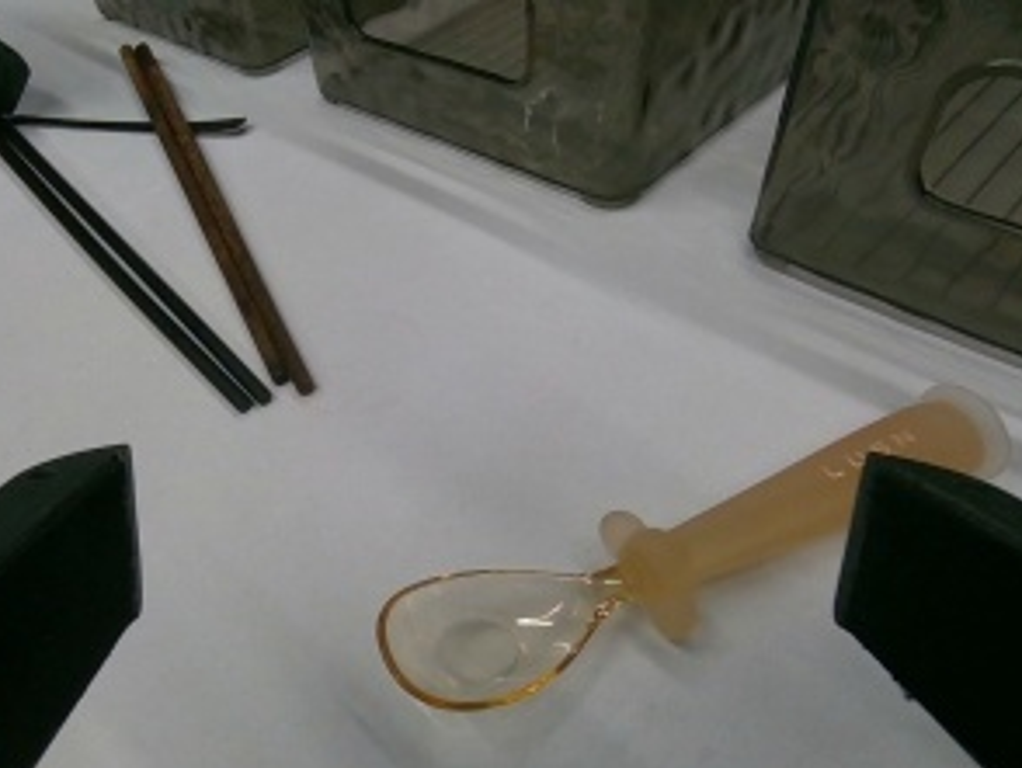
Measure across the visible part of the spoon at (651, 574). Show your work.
Physical span ≈ 13.7 cm
Opposite edges: (392, 672), (1006, 440)
Apparent span = sqrt((1006 - 392)^2 + (672 - 440)^2) = 656 px
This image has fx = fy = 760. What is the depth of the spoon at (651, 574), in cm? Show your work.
Depth = focal length * physical span / apparent span = 760 * 13.7 / 656 = 15.9 cm
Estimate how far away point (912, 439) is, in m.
0.15
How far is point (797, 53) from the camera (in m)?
0.17
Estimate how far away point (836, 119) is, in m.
0.17
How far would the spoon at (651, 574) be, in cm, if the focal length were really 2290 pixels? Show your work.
Depth = focal length * physical span / apparent span = 2290 * 13.7 / 656 = 47.8 cm
